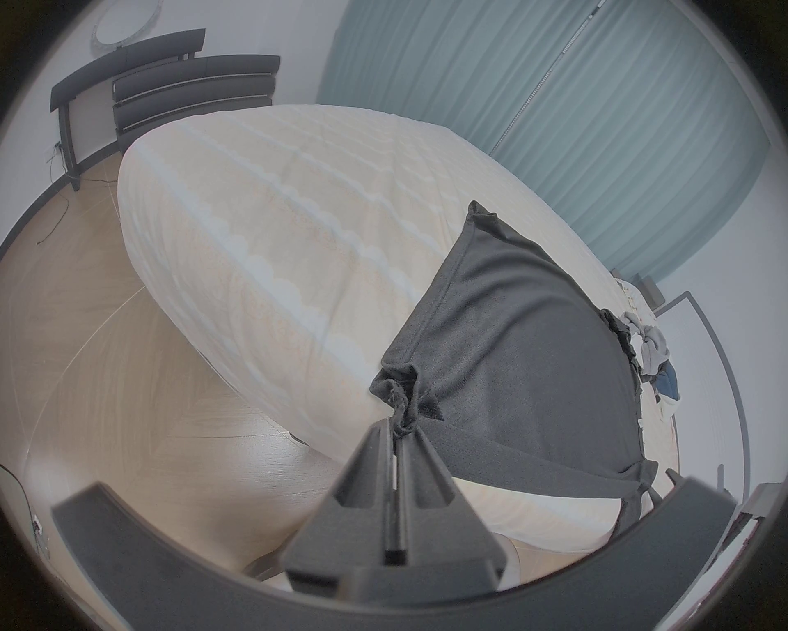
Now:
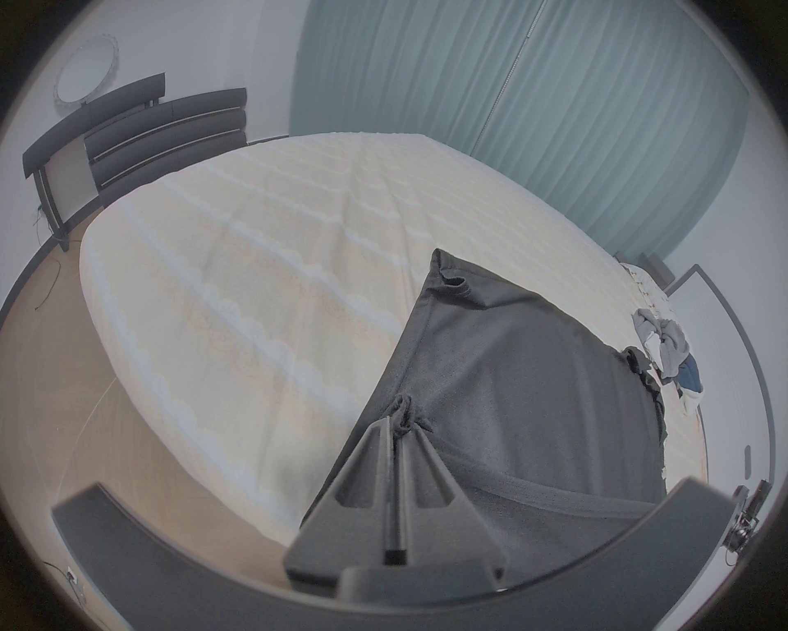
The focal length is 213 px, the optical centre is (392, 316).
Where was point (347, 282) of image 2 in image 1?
[400, 212]
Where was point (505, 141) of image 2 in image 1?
[523, 147]
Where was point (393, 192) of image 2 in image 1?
[427, 165]
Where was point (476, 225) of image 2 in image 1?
[493, 206]
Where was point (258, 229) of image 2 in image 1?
[324, 162]
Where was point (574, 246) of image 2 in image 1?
[573, 249]
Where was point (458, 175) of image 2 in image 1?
[478, 167]
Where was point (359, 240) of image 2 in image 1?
[406, 189]
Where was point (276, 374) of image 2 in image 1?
[350, 253]
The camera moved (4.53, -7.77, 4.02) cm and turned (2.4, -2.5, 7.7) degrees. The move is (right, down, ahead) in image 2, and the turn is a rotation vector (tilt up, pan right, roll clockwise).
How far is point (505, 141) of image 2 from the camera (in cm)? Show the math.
Same point in image 1: (523, 147)
Lens distortion: too large to triangulate
Estimated depth ≈ 101.9 cm
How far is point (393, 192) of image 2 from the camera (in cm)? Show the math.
Same point in image 1: (427, 165)
Lens distortion: too large to triangulate
Estimated depth ≈ 34.1 cm
